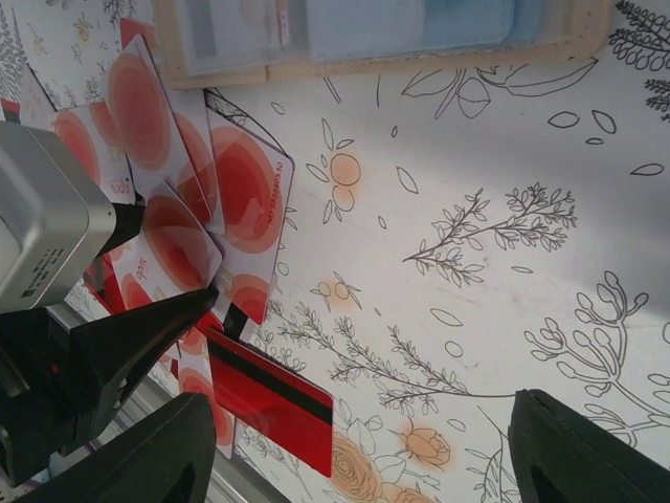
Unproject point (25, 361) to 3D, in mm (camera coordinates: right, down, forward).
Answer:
(-109, 39, 163)

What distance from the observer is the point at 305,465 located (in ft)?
0.76

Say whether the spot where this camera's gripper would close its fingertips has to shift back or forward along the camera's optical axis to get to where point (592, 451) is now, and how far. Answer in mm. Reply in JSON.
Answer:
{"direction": "back", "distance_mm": 32}

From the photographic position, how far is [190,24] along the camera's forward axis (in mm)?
166

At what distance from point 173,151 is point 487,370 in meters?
0.16

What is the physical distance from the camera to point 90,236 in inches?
5.64

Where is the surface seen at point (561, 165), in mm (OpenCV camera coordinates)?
(55, -21, 106)

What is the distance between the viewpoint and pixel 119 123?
0.23 m

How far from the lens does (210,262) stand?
221 mm

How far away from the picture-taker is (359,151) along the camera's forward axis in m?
0.14

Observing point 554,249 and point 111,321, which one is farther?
point 111,321

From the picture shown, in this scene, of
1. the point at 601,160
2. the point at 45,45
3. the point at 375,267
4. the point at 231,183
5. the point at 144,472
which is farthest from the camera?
the point at 45,45

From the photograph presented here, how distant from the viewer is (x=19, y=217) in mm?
123

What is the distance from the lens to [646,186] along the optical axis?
9.6 centimetres

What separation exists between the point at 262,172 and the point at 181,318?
78 mm

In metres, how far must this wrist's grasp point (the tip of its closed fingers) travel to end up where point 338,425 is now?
0.12

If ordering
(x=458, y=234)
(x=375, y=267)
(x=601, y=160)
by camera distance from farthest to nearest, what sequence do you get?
(x=375, y=267)
(x=458, y=234)
(x=601, y=160)

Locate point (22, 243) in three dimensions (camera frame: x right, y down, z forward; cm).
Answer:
(-8.5, -0.2, 12.6)

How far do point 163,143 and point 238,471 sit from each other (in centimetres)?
20.6

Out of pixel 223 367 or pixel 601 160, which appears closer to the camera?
pixel 601 160

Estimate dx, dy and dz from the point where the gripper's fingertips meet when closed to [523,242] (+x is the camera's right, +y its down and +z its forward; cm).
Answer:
(4.4, -3.7, 2.4)

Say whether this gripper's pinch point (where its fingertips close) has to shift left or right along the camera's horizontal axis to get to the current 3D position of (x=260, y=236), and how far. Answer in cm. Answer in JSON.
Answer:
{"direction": "left", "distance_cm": 3.8}

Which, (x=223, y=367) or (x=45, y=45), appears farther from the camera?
(x=45, y=45)

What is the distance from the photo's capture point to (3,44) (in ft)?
1.00

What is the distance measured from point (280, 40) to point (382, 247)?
7.3 centimetres

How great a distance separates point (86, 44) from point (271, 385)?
0.20 m

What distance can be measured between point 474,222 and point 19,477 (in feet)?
0.60
